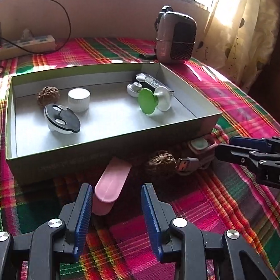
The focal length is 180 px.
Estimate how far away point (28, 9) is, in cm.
35.5
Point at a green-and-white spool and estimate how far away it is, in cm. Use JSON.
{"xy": [153, 101], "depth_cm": 20.9}
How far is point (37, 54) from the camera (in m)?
0.35
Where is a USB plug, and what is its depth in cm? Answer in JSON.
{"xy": [186, 163], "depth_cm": 16.1}
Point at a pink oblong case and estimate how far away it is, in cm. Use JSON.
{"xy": [112, 182], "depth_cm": 12.6}
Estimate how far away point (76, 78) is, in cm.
24.3
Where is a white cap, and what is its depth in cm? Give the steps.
Pixel: (79, 99)
Opposite edges: (67, 101), (90, 101)
Size in pixels = 90 − 67 = 23 px
Real size ≈ 2.7 cm
Distance from the camera = focal length × real size / size in pixels = 180 × 2.7 / 23 = 21.1 cm
